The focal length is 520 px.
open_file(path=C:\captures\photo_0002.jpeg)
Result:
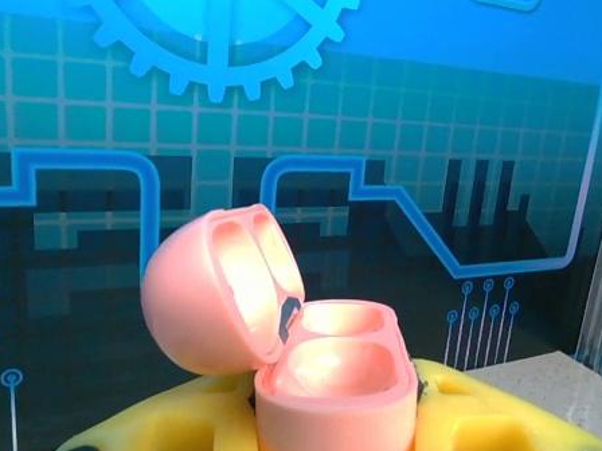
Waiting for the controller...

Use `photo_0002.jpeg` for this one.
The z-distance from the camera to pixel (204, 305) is sixty-five millimetres.
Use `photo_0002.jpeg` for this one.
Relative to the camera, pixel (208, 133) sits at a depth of five hundred two millimetres.
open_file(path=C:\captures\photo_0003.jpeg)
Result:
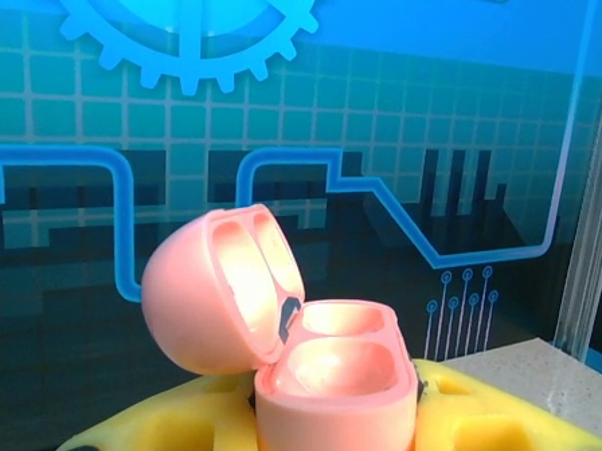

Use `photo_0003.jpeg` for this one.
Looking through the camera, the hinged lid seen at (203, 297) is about sixty-four millimetres away.
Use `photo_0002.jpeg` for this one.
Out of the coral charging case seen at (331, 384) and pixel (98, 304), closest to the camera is the coral charging case seen at (331, 384).
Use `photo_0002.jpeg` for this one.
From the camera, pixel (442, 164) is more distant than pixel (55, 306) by one hundred twenty-five millimetres.
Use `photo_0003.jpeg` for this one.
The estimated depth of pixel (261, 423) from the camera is sixty-five millimetres.
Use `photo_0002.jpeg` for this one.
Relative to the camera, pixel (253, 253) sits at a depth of eighty-five millimetres.
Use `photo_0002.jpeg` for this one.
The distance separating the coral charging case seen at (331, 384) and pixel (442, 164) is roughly five hundred seventy-five millimetres.
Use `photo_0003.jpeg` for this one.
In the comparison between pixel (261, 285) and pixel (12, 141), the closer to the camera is pixel (261, 285).
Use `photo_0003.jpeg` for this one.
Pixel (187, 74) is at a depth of four hundred eighty-four millimetres.
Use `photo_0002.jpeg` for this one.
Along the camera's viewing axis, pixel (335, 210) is five hundred seventy-eight millimetres out.
